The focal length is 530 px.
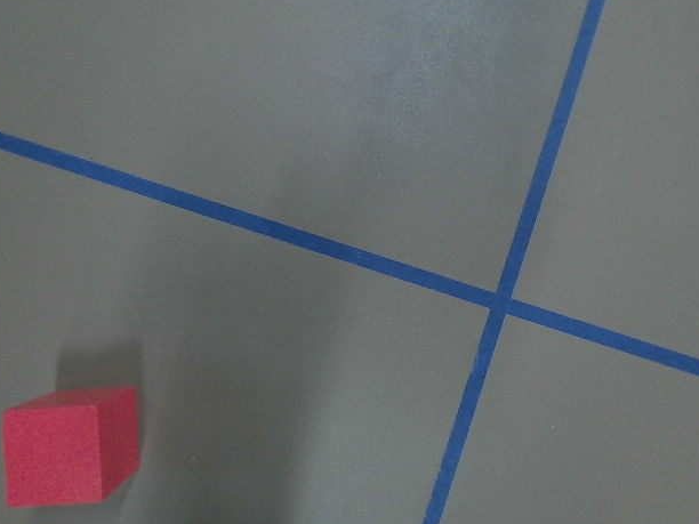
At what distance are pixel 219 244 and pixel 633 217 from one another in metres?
0.263

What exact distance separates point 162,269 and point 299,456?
145 millimetres

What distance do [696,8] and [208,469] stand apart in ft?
1.410

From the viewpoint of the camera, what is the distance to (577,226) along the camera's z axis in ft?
1.098

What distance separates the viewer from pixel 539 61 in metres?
0.337

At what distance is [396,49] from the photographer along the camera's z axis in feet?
1.103

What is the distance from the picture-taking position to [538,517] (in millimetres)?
331

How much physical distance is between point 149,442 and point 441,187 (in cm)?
24.4

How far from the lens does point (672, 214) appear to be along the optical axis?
13.21 inches

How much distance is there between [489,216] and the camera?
0.334 metres

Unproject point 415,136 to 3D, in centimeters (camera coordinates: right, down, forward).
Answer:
(4.2, -8.0, 33.5)

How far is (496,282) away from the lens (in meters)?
0.334

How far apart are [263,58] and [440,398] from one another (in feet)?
0.798

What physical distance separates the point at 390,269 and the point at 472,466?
0.134 m

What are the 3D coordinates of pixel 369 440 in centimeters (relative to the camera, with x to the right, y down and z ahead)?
(1.3, 11.2, 33.1)

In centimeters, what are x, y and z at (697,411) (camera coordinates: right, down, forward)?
(22.0, 9.5, 33.3)

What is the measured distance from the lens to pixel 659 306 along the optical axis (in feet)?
1.097

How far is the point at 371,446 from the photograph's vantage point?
331 millimetres
